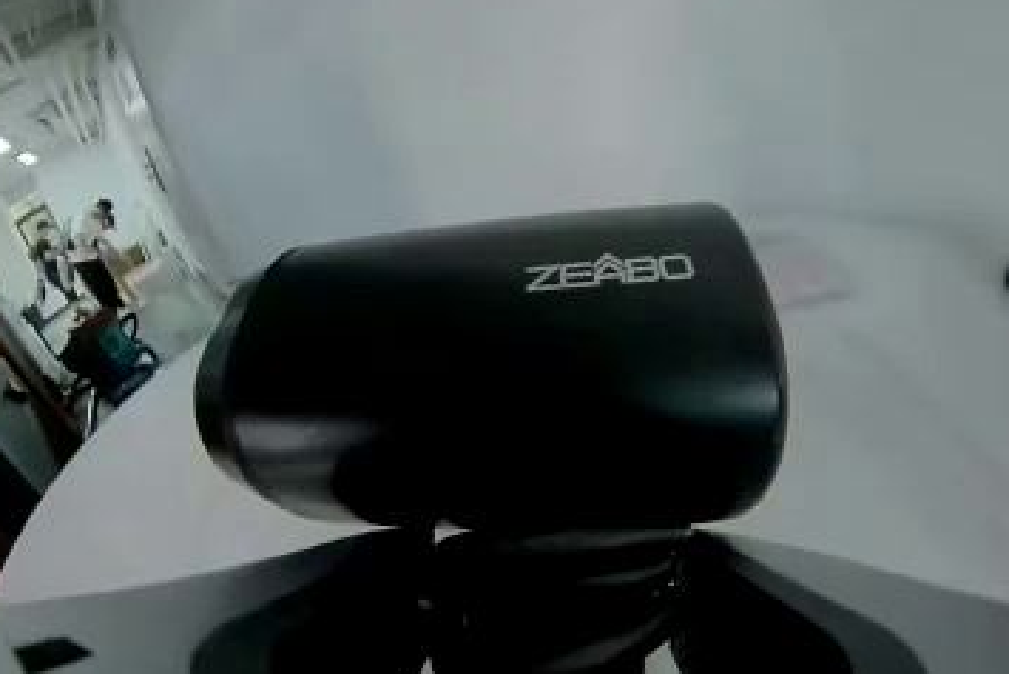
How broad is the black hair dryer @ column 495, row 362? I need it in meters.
around 0.069m
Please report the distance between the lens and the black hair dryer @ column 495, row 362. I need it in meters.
around 0.081m
